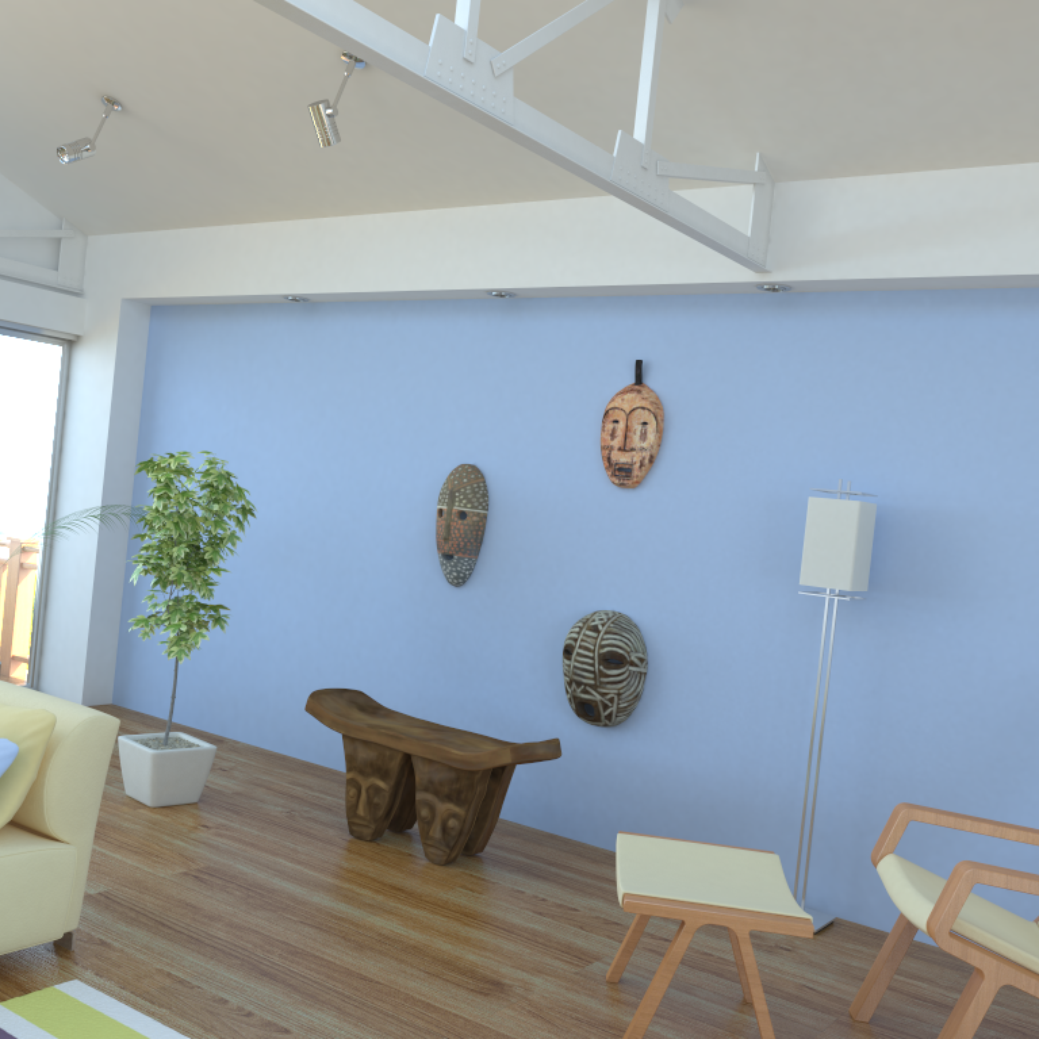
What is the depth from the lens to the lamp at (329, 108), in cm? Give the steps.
Edge pixels: (352, 54), (321, 146)
True size parallel to the image plane: about 35.3 cm
Apparent size = sqrt((352 - 321)^2 + (146 - 54)^2) = 97 px
Focal length: about 1200 px
Depth = focal length * true size / apparent size = 1200 * 35.3 / 97 = 436.7 cm
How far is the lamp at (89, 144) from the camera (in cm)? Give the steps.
Edge pixels: (118, 101), (62, 164)
True size parallel to the image plane: about 36.3 cm
Apparent size = sqrt((118 - 62)^2 + (164 - 101)^2) = 84 px
Depth = focal length * true size / apparent size = 1200 * 36.3 / 84 = 518.6 cm
